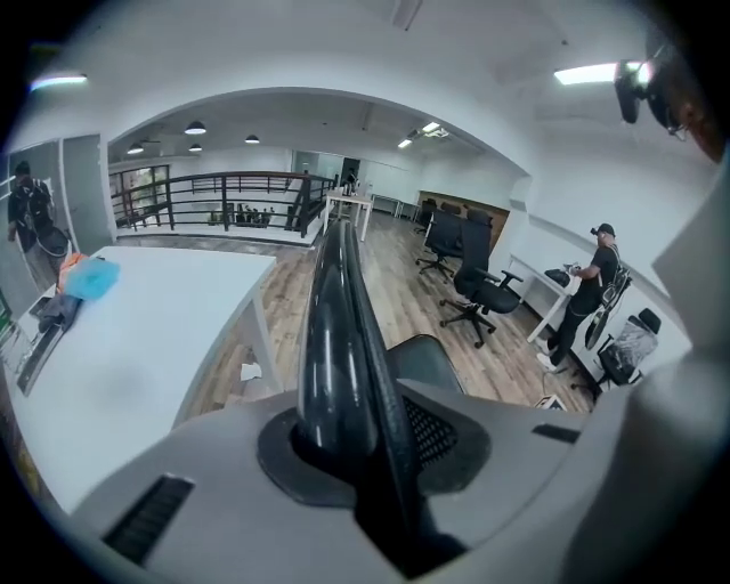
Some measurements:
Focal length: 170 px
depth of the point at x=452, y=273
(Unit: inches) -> 106.9
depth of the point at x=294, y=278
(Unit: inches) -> 70.5
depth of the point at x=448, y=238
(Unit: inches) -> 99.1
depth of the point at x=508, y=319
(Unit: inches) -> 79.4
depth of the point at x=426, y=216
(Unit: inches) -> 183.4
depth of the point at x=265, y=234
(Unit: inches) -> 98.2
